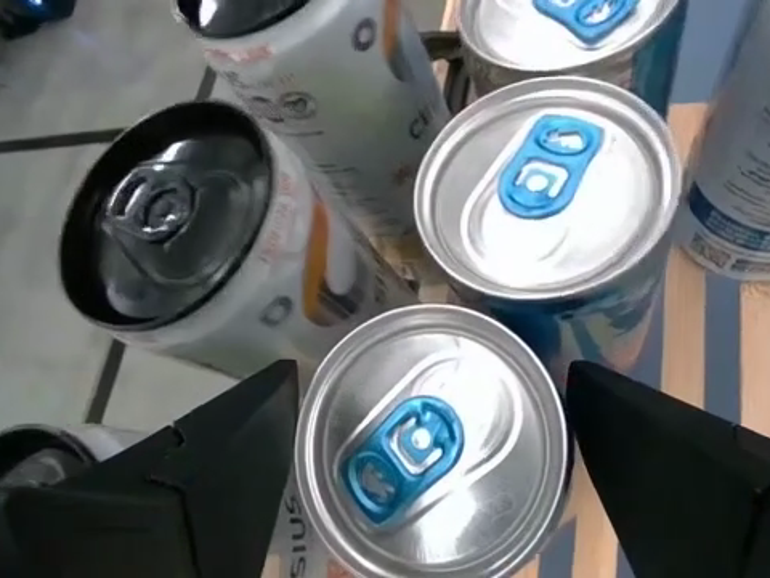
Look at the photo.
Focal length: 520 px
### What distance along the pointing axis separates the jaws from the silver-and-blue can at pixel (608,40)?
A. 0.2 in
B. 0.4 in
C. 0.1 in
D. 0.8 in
D

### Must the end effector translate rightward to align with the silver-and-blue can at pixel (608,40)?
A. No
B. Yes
B

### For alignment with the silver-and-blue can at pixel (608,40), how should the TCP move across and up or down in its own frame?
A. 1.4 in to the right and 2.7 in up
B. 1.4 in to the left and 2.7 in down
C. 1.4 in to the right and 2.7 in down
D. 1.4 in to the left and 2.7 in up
A

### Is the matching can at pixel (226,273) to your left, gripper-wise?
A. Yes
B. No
A

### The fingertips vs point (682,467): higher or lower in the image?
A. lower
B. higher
B

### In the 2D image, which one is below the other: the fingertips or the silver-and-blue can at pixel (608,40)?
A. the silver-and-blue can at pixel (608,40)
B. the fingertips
B

